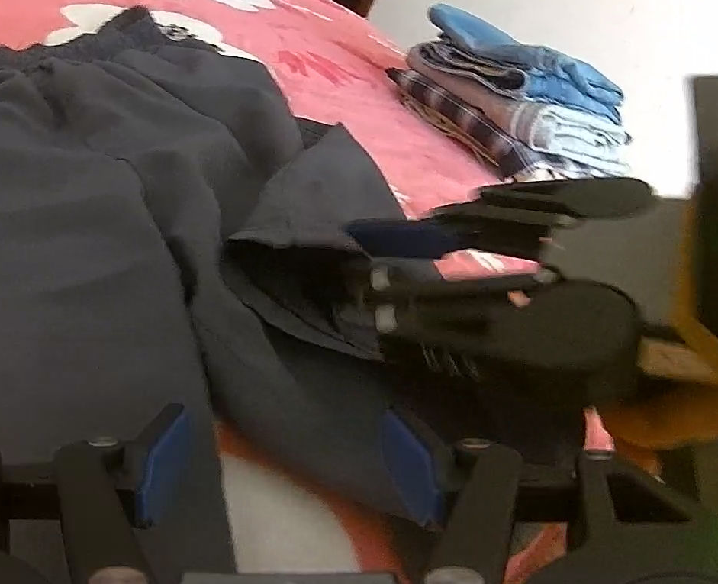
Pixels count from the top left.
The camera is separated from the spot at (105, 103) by 311mm.
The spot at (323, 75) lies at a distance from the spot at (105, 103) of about 372mm.
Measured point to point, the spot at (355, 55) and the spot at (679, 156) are 1000mm apart.
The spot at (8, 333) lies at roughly 173mm from the camera.
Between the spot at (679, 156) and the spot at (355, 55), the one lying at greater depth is the spot at (679, 156).
